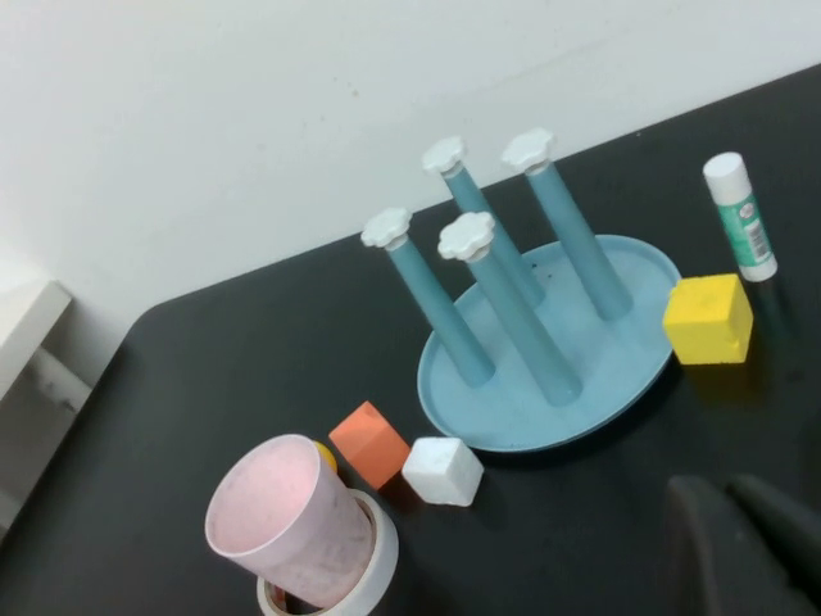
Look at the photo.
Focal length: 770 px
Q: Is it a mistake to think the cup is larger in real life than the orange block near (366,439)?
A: No.
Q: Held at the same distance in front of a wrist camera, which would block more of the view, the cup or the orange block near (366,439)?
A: The cup.
